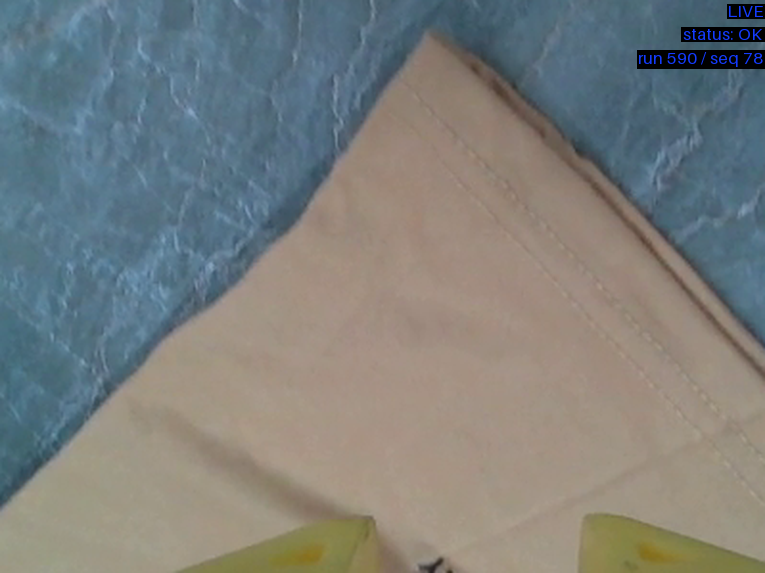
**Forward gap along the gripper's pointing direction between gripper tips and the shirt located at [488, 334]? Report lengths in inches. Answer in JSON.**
{"value_in": 2.8}

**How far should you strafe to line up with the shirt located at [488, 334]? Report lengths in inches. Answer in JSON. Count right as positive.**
{"right_in": 0.1}

